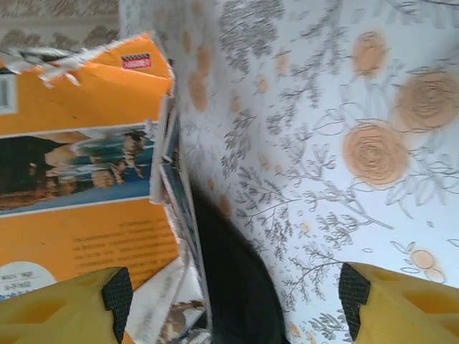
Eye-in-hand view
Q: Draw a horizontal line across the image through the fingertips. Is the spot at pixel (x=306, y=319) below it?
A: yes
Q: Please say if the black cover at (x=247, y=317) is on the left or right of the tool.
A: right
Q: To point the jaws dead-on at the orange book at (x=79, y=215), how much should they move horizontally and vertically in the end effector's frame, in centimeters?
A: left by 10.1, down by 3.2
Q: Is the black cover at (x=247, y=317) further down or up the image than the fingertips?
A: down
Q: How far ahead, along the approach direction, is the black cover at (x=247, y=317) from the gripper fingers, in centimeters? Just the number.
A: 14.0
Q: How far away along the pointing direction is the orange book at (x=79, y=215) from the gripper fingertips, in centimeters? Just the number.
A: 8.5
